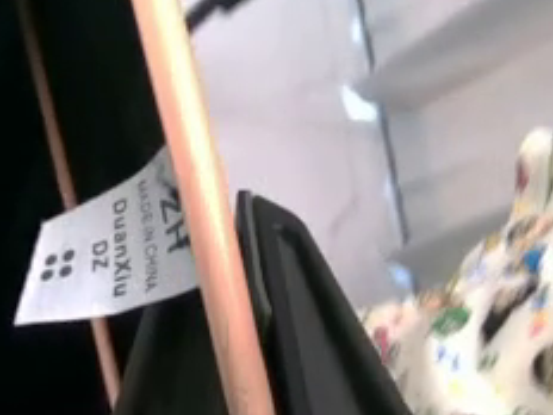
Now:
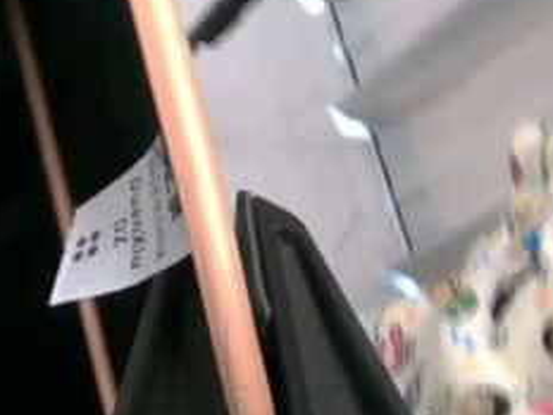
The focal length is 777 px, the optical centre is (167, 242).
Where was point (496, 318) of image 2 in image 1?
[487, 338]
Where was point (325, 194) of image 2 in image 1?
[326, 174]
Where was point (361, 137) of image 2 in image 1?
[369, 120]
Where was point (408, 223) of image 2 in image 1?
[408, 213]
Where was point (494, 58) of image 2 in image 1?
[516, 55]
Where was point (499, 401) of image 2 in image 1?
out of view
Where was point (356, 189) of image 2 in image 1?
[358, 173]
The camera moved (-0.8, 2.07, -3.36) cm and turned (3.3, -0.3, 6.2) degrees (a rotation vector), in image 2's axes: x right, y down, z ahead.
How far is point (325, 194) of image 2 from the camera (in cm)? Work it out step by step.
In image 1: (326, 174)
Lens distortion: small
Corrected for the turn = (326, 174) rotated by (-3.3, 0.3, -6.2) degrees = (324, 202)
Shift in y = 202 - 194 = 8 px, too small to triangulate
Estimated depth ≈ 172.7 cm
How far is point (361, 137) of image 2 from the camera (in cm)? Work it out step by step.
In image 1: (369, 120)
Lens distortion: small
Corrected for the turn = (369, 120) rotated by (-3.3, 0.3, -6.2) degrees = (360, 144)
Shift in y = 144 - 137 = 7 px, too small to triangulate
Estimated depth ≈ 184.0 cm
